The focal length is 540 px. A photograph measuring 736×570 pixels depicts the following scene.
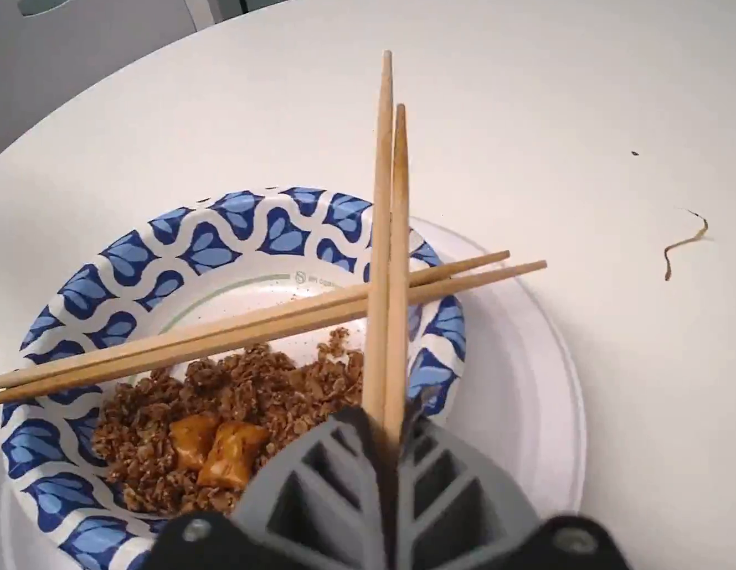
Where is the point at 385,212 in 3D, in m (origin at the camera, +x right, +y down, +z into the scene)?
(0.005, -0.021, 0.153)

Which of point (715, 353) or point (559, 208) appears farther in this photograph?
point (559, 208)

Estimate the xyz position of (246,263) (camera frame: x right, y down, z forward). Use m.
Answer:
(-0.062, -0.011, 0.274)

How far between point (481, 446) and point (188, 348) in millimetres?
116

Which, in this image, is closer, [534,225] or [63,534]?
[63,534]

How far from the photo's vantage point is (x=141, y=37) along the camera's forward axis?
3.319ft

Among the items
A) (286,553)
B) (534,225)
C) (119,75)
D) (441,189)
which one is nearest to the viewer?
(286,553)

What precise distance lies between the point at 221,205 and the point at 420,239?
0.10m

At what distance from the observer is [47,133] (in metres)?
0.51

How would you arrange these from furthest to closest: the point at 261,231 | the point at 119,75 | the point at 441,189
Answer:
the point at 119,75
the point at 441,189
the point at 261,231

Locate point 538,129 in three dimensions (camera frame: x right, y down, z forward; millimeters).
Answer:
(123, -113, 380)

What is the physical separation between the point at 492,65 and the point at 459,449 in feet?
1.42

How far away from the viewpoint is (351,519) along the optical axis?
0.281 ft

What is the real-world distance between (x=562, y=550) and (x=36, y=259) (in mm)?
392

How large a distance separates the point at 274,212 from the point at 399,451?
176mm

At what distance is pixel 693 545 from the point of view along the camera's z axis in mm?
179

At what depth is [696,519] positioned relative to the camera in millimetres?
185

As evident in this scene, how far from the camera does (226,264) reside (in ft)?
0.90

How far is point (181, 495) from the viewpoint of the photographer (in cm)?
19.7

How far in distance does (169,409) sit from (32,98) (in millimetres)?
930

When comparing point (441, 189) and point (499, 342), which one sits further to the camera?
point (441, 189)

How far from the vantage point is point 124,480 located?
197 mm

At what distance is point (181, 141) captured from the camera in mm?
445
